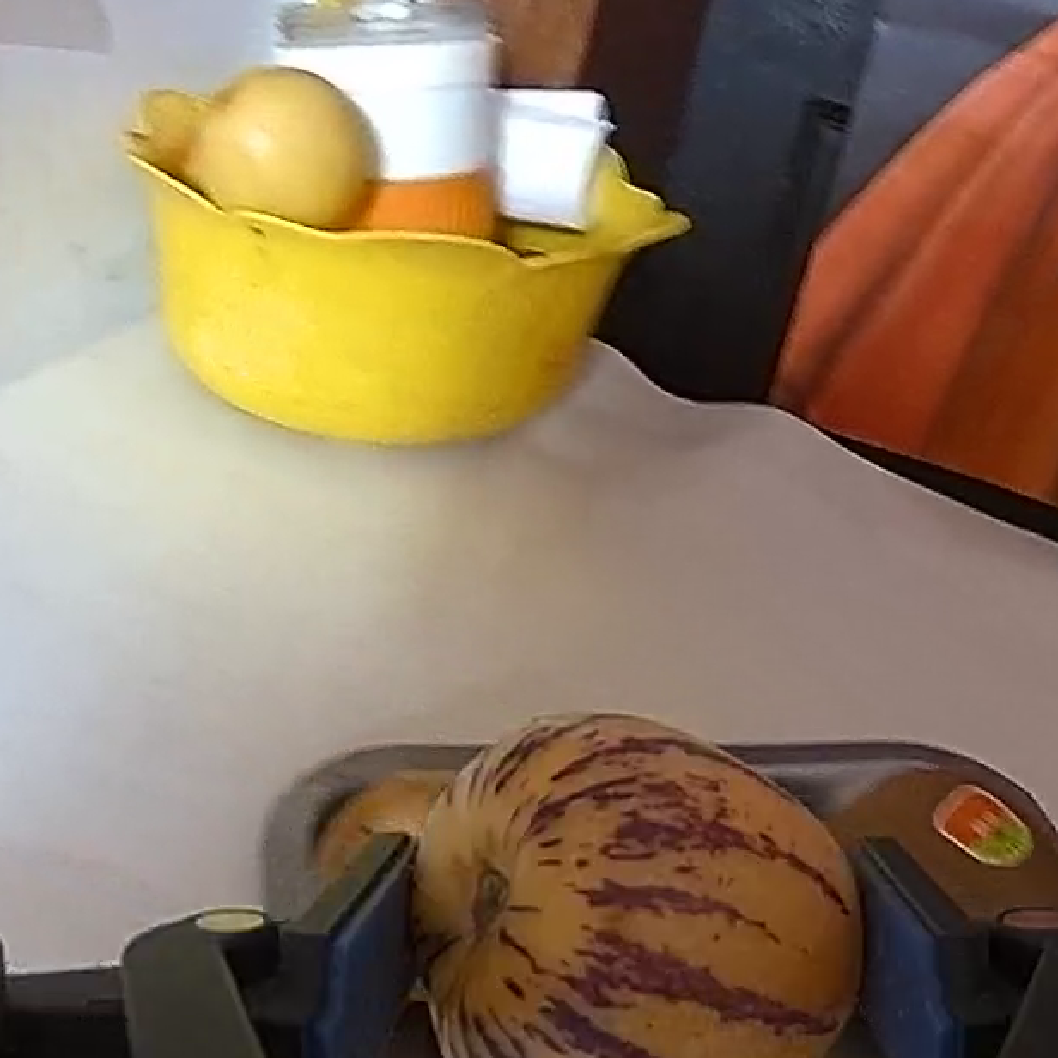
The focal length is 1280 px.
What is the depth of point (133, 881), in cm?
26.8
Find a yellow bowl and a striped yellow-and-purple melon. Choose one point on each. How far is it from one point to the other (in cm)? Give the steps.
Yellow bowl: pixel (366, 339), depth ≈ 42.0 cm
Striped yellow-and-purple melon: pixel (634, 921), depth ≈ 11.8 cm
Offset across the image ≈ 14.0 cm
Depth offset = 42.0 - 11.8 = 30.2 cm
Straight-line distance = sqrt(offset across the image^2 + depth offset^2) = sqrt(14.0^2 + 30.2^2) = 33.3 cm
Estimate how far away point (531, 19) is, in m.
0.534
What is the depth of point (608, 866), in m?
0.121
